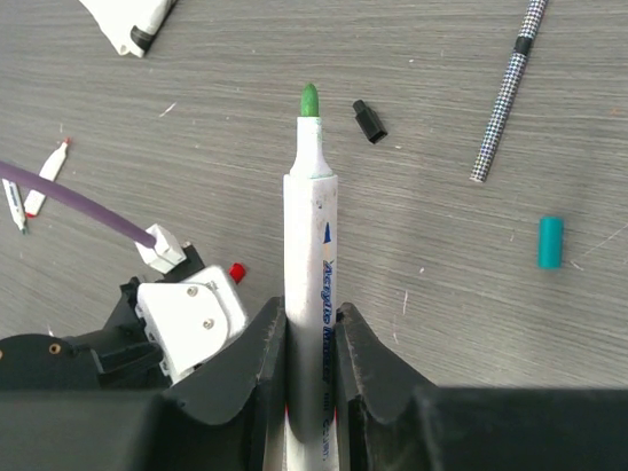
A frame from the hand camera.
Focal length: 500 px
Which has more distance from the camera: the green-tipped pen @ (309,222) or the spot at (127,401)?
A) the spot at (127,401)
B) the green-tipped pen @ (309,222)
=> B
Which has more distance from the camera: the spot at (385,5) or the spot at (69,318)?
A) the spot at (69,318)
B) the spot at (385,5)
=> A
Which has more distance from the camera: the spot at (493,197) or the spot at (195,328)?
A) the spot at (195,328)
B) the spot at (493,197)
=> B
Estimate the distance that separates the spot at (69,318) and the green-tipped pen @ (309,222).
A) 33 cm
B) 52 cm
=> B
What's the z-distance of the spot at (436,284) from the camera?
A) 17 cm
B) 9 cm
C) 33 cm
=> C
